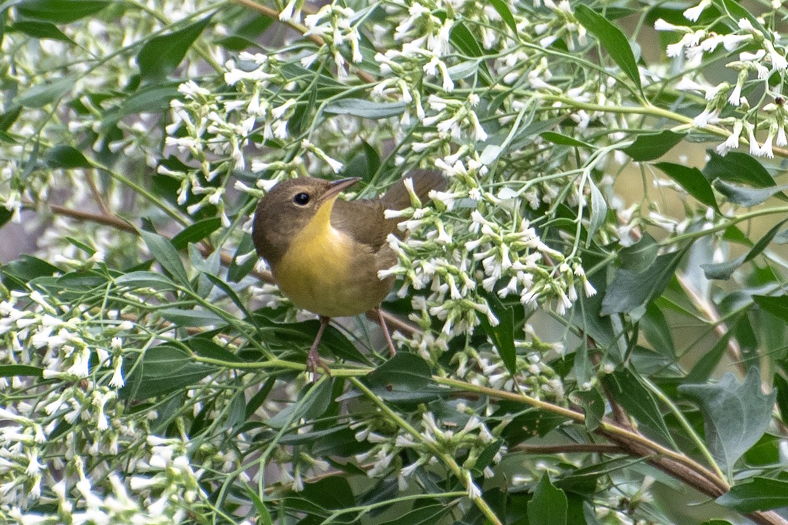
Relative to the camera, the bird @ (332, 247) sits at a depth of 0.50 m.
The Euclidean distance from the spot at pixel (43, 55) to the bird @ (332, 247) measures 0.17 m.
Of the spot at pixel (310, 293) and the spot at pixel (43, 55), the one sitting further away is the spot at pixel (43, 55).
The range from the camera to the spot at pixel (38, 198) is 0.49 m.
